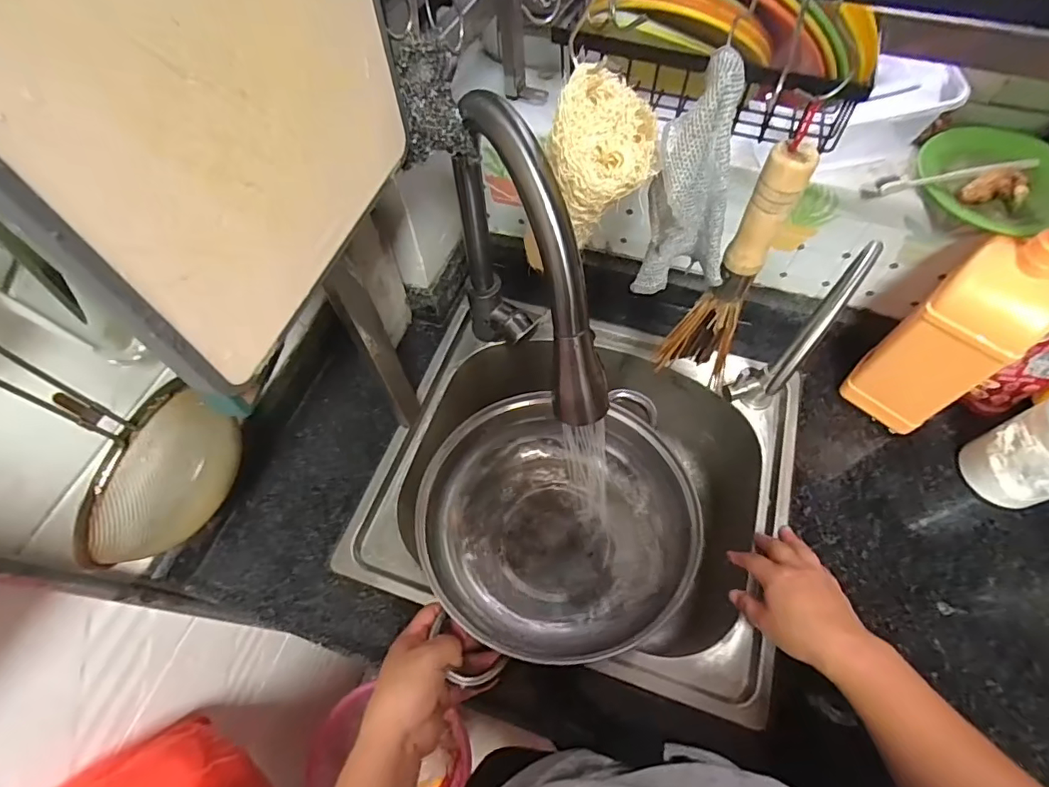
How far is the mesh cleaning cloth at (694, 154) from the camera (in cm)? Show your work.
Edge pixels: (731, 47), (633, 292)
Physical size ≈ 18.5 cm
Size in the image = √((731 - 633)² + (292 - 47)²) = 264 px
Focal length ≈ 510 px
Depth = focal length · physical size / size in the image = 510 · 18.5 / 264 = 35.7 cm
